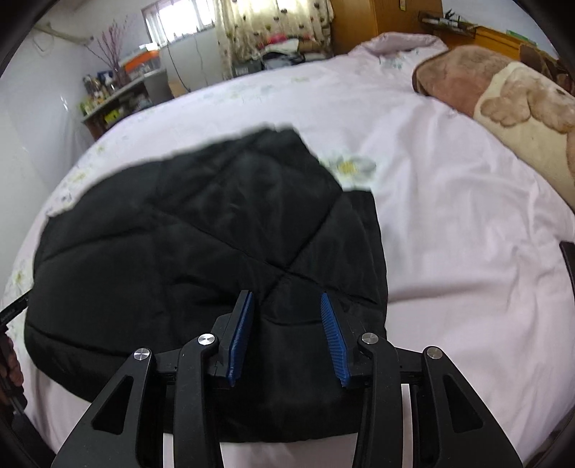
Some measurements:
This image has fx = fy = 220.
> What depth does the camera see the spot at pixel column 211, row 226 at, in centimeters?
Approx. 13.4 centimeters.
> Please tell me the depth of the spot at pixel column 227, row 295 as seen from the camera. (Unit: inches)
Approx. 4.6 inches.
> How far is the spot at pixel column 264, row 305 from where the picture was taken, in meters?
Approx. 0.116 meters.
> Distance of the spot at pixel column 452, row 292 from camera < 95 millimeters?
No.
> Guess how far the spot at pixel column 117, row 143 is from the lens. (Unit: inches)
Approx. 23.3 inches.
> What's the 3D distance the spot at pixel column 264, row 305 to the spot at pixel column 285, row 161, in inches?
Approx. 4.4 inches.
